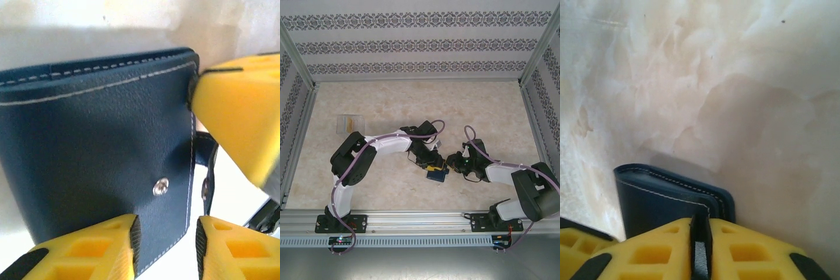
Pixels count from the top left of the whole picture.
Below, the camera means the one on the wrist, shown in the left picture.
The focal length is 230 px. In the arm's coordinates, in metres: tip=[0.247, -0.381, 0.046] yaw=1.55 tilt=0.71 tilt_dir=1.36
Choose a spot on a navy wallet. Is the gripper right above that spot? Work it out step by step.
Navy wallet: pixel (89, 146)
Where the gripper would land: (152, 209)
Offset right in the picture ≈ -0.020 m
Offset up in the picture ≈ 0.041 m
Picture right, in the arm's axes = (cos(yaw), sin(yaw)) = (cos(1.55), sin(1.55)) = (0.021, 1.000)
Picture up, in the arm's axes = (-sin(yaw), cos(yaw)) = (-1.000, 0.021)
Move = offset right × picture right + offset up × picture up = -0.020 × (0.021, 1.000) + 0.041 × (-1.000, 0.021) = (-0.041, -0.019) m
Target = tip + move = (0.247, -0.381) + (-0.041, -0.019) = (0.206, -0.400) m
Distance to move = √((-0.041)² + (-0.019)²) = 0.045 m
Lined up (within 0.02 m)? 0.045 ≥ 0.02, so no
